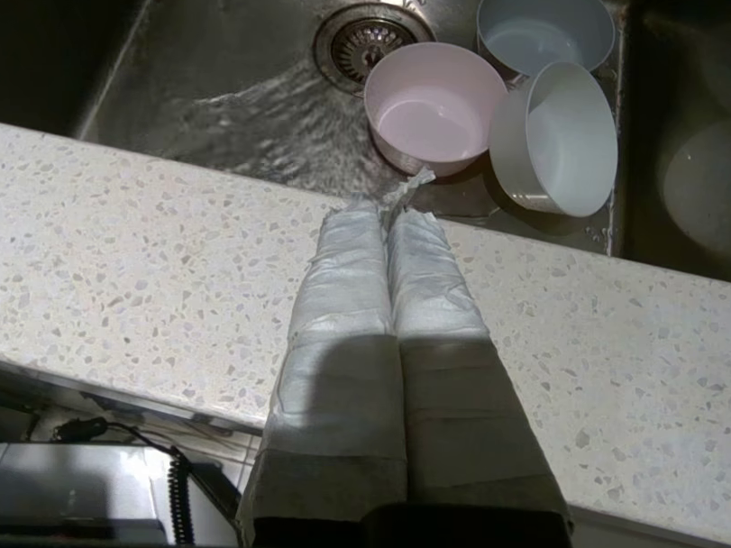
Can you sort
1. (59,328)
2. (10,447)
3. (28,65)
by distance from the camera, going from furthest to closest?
(10,447)
(28,65)
(59,328)

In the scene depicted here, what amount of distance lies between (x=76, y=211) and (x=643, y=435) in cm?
22.8

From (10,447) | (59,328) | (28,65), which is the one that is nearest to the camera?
(59,328)

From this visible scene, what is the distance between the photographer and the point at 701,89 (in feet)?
1.360

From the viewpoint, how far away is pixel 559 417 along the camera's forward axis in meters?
0.210

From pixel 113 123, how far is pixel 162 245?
1.127ft

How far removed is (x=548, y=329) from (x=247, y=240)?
119 millimetres

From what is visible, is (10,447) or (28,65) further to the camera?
(10,447)

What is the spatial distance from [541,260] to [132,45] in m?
0.472

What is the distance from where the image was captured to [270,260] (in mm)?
223

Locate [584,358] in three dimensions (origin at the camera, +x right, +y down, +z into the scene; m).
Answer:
(0.079, 0.031, 0.218)

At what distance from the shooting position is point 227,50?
53.8cm

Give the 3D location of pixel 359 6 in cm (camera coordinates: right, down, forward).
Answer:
(-0.7, -26.2, 56.2)

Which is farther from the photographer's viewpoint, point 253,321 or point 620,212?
point 620,212

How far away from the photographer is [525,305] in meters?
0.224

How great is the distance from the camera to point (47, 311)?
21.2 cm

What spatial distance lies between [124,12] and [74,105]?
0.113m

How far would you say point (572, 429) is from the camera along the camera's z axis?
0.685ft

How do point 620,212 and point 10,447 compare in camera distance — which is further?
point 10,447

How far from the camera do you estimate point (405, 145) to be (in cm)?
49.7

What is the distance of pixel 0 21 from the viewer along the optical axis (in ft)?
1.239

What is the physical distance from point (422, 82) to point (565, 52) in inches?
5.56

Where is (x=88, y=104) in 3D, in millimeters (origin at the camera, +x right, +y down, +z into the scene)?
(-249, -153, 501)
